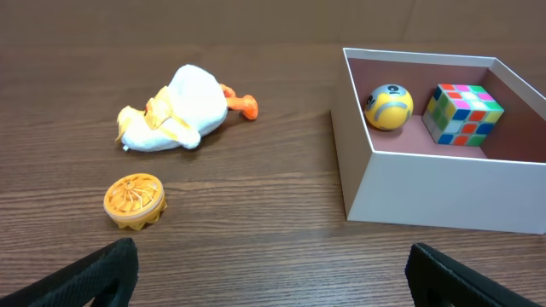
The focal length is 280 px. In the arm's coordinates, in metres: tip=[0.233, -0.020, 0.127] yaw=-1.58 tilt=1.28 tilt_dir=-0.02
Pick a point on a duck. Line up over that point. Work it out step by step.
Duck: at (184, 113)
Where the gripper would land: below the picture
Error right in the picture ~ -0.095 m
Error up in the picture ~ 0.204 m
Picture right, in the arm's axes = (cos(yaw), sin(yaw)) = (cos(-1.58), sin(-1.58)) = (-0.009, -1.000)
Picture up, in the arm's axes = (-sin(yaw), cos(yaw)) = (1.000, -0.009)
Move = error right * picture right + error up * picture up = -0.095 * (-0.009, -1.000) + 0.204 * (1.000, -0.009) = (0.205, 0.093) m
Goal = tip + move = (0.233, -0.020) + (0.205, 0.093) = (0.438, 0.073) m
Length of the move = sqrt(0.205**2 + 0.093**2) = 0.225 m
Lined up already (within 0.02 m)? 0.225 >= 0.02, so no
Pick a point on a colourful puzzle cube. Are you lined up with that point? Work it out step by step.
Colourful puzzle cube: at (463, 113)
Where the gripper would land: below the picture
Error right in the picture ~ 0.226 m
Error up in the picture ~ 0.225 m
Picture right, in the arm's axes = (cos(yaw), sin(yaw)) = (cos(-1.58), sin(-1.58)) = (-0.009, -1.000)
Picture up, in the arm's axes = (-sin(yaw), cos(yaw)) = (1.000, -0.009)
Move = error right * picture right + error up * picture up = 0.226 * (-0.009, -1.000) + 0.225 * (1.000, -0.009) = (0.223, -0.228) m
Goal = tip + move = (0.233, -0.020) + (0.223, -0.228) = (0.456, -0.248) m
Length of the move = sqrt(0.223**2 + (-0.228)**2) = 0.319 m
Lined up (within 0.02 m)? 0.319 >= 0.02, so no
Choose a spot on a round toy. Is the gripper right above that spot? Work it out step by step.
Round toy: at (389, 103)
Where the gripper would land: below the picture
Error right in the picture ~ 0.142 m
Error up in the picture ~ 0.241 m
Picture right, in the arm's axes = (cos(yaw), sin(yaw)) = (cos(-1.58), sin(-1.58)) = (-0.009, -1.000)
Picture up, in the arm's axes = (-sin(yaw), cos(yaw)) = (1.000, -0.009)
Move = error right * picture right + error up * picture up = 0.142 * (-0.009, -1.000) + 0.241 * (1.000, -0.009) = (0.240, -0.144) m
Goal = tip + move = (0.233, -0.020) + (0.240, -0.144) = (0.473, -0.164) m
Length of the move = sqrt(0.240**2 + (-0.144)**2) = 0.280 m
Lined up (within 0.02 m)? 0.280 >= 0.02, so no
